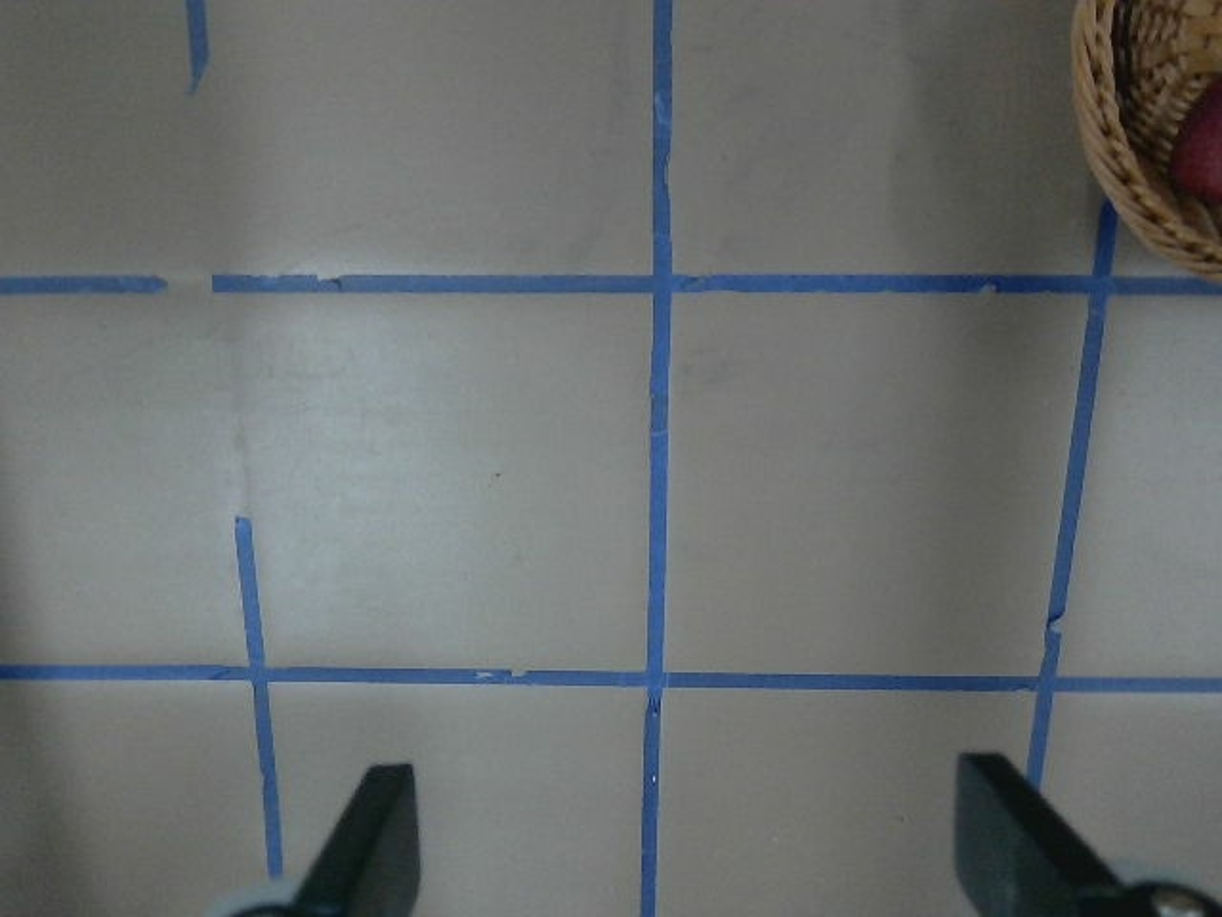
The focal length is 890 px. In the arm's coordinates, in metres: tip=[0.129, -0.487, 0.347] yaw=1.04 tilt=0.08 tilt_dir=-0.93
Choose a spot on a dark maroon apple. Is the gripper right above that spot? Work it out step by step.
Dark maroon apple: at (1190, 148)
Going straight down, the gripper lands at: (655, 448)
Offset right in the image ≈ 0.253 m
Offset up in the image ≈ 0.150 m
Image right, in the arm's axes = (cos(yaw), sin(yaw)) = (cos(1.04), sin(1.04)) = (0.506, 0.862)
Image up, in the arm's axes = (-sin(yaw), cos(yaw)) = (-0.862, 0.506)
Move = offset right * image right + offset up * image up = 0.253 * (0.506, 0.862) + 0.150 * (-0.862, 0.506) = (-0.001, 0.294) m
New position = tip + move = (0.129, -0.487) + (-0.001, 0.294) = (0.128, -0.193) m
Distance to move = sqrt((-0.001)^2 + 0.294^2) = 0.294 m
Lined up (within 0.02 m)? 0.294 >= 0.02, so no
